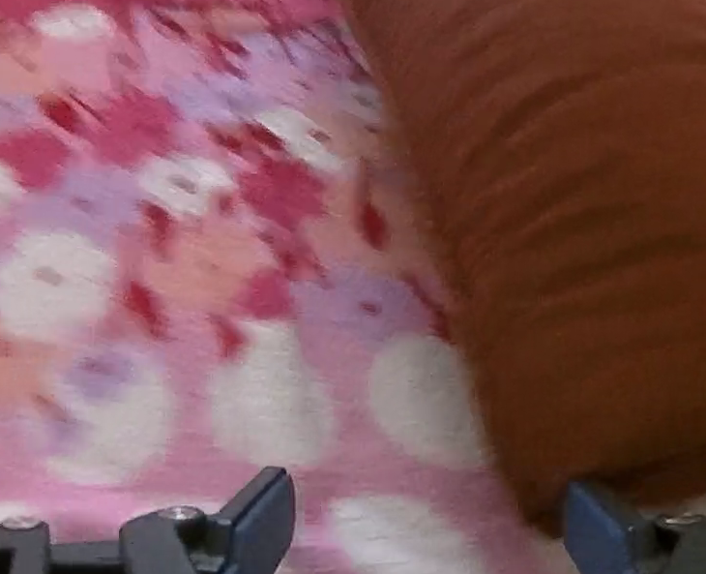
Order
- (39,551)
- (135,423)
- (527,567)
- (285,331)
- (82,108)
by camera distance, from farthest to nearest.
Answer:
(82,108) > (285,331) > (135,423) > (527,567) > (39,551)

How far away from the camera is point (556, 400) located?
6.21 inches

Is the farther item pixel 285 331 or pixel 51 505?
pixel 285 331

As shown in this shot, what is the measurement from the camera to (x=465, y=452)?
19.3cm

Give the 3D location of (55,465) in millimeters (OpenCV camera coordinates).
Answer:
(-80, 46, 175)

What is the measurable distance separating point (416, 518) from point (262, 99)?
232 millimetres

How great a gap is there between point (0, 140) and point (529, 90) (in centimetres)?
22.8

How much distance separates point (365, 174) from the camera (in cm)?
30.4

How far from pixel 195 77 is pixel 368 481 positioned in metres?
0.245

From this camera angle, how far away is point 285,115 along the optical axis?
0.333 metres

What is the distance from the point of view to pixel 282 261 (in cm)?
25.1

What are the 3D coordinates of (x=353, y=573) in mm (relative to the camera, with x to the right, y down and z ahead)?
(-1, 66, 157)

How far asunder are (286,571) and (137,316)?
0.329 ft

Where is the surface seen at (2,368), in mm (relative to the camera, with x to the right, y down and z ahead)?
(-106, 24, 197)

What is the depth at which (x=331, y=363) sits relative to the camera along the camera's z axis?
217 mm

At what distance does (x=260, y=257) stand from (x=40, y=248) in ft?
0.265

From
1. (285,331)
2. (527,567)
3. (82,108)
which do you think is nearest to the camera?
(527,567)

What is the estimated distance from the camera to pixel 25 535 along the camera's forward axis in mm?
89

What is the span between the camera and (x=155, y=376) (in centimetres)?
20.3

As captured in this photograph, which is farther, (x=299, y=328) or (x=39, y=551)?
(x=299, y=328)

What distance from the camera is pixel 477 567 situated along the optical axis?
0.162m

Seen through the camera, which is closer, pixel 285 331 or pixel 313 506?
pixel 313 506

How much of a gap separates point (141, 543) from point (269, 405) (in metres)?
0.110
